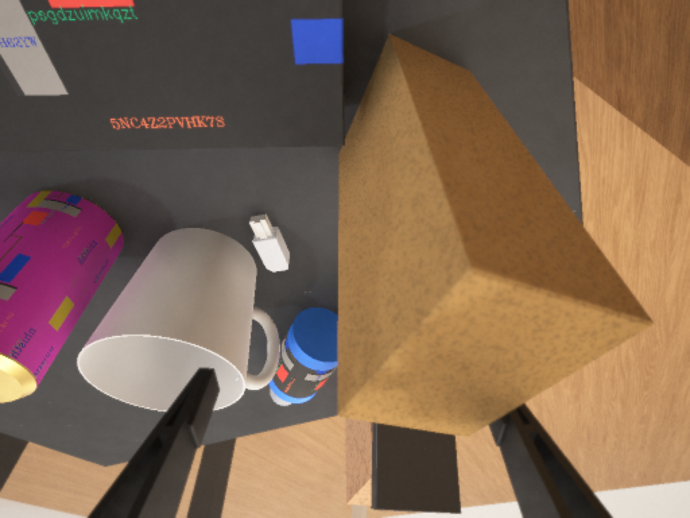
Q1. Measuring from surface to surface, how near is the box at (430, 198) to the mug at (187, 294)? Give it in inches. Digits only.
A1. 4

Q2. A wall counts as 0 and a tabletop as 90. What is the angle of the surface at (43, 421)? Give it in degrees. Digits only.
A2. 90

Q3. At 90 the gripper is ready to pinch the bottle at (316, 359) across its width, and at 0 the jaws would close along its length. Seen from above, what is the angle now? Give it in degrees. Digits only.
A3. 66

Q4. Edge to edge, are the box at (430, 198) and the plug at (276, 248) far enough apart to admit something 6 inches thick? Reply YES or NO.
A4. NO

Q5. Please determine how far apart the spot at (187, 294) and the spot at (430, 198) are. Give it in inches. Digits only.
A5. 7

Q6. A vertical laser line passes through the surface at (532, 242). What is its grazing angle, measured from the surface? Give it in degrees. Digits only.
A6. 0

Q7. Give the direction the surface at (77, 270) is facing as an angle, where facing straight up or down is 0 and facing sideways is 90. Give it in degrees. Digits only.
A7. 90

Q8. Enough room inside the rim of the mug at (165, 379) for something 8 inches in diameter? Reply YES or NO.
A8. NO

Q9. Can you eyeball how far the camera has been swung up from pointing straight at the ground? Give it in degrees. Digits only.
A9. 44

